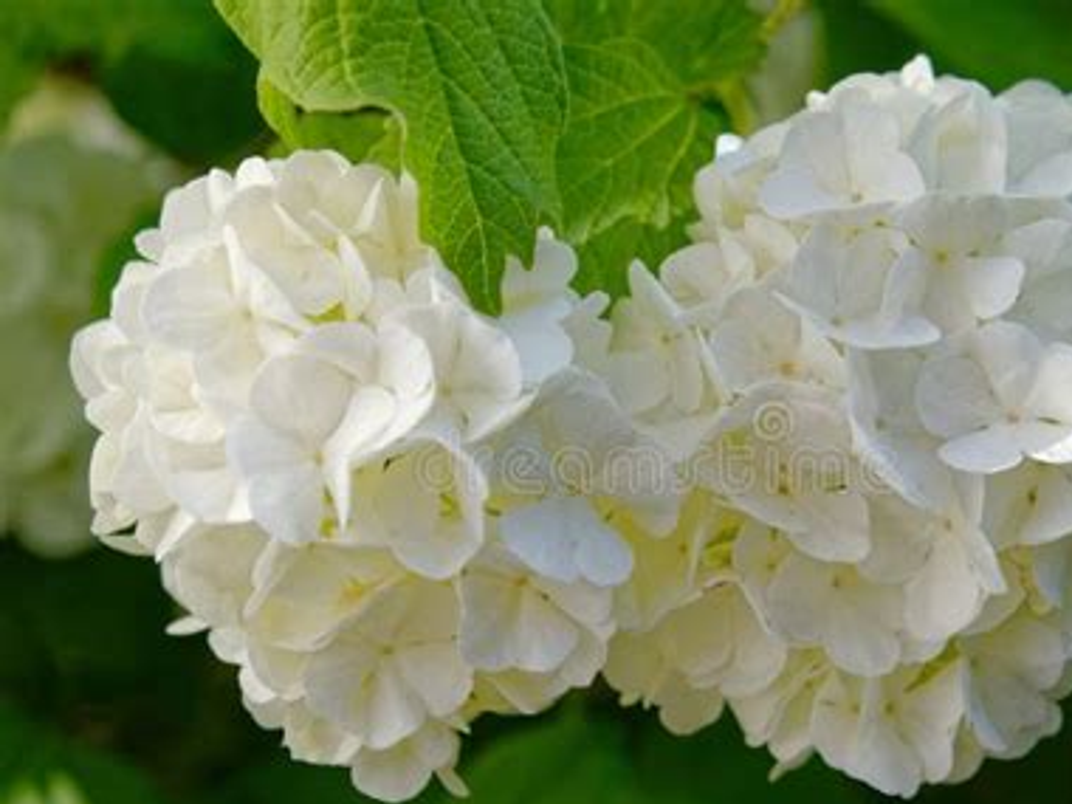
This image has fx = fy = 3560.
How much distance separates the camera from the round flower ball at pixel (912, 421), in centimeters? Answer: 36.9 cm
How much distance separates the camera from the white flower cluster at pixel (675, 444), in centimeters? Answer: 37.0 cm
